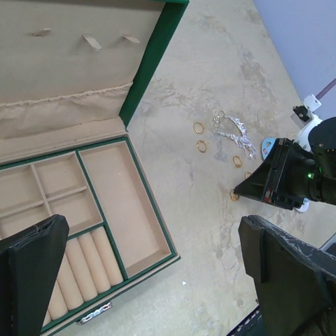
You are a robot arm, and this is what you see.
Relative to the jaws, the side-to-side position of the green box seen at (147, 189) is 2 cm to the left.
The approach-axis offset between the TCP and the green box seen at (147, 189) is 15 cm.
